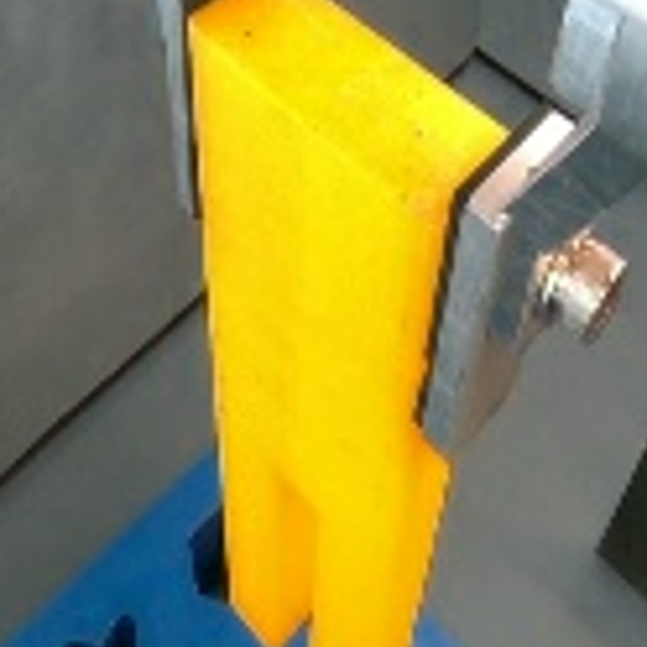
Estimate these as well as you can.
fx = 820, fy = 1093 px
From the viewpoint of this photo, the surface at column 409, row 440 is 14.6 cm away.
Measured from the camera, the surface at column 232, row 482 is 20.1 cm away.
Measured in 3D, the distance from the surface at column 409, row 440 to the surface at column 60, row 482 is 33.2 cm.
